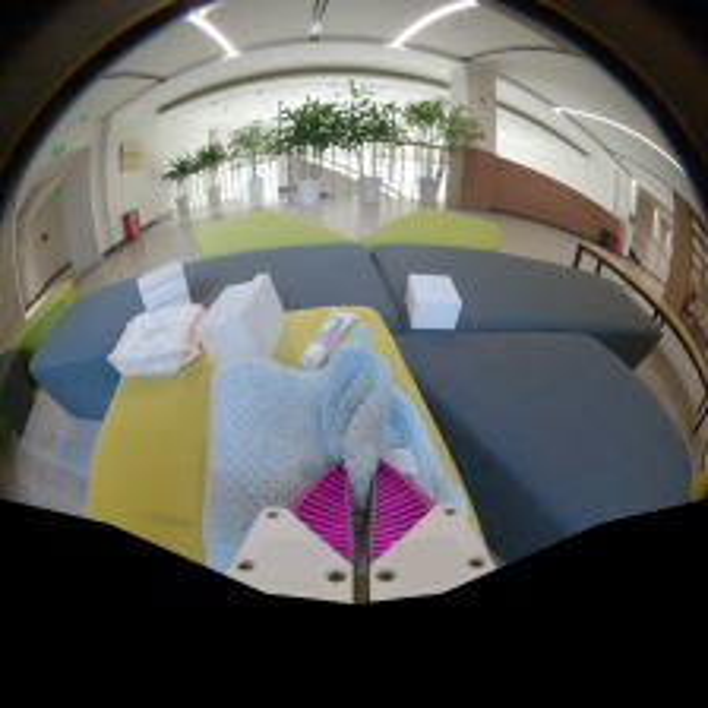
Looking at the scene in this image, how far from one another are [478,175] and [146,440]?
489.9 cm

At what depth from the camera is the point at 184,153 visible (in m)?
4.07

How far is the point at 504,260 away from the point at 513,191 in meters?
4.56

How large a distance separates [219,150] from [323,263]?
6.15 m

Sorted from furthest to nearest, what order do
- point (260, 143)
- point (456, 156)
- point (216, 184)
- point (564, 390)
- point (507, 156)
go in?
point (216, 184) > point (260, 143) > point (507, 156) > point (456, 156) > point (564, 390)

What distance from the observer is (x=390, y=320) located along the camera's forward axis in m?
0.50

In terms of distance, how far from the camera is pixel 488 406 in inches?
13.35

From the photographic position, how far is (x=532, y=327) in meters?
0.49

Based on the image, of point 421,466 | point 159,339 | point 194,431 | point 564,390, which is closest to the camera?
point 421,466

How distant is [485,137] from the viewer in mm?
3029

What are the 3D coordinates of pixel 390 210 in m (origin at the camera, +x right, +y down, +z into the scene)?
(0.477, -1.908, 3.322)

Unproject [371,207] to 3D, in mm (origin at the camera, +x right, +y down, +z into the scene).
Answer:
(234, -2035, 3468)

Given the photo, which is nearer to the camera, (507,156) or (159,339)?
(159,339)

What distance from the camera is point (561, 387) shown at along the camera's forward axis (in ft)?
1.17

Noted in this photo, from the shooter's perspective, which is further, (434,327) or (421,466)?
(434,327)

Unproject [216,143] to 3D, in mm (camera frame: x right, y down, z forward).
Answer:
(-2992, -4541, 4039)

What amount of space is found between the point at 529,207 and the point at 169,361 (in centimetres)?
571.3

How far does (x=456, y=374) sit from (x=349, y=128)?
3959 mm

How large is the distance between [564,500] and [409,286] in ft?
1.40

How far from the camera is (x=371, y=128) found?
112.52 inches

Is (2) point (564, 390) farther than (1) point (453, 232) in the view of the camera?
No

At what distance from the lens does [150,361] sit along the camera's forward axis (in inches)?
11.49

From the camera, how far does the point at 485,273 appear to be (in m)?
0.66
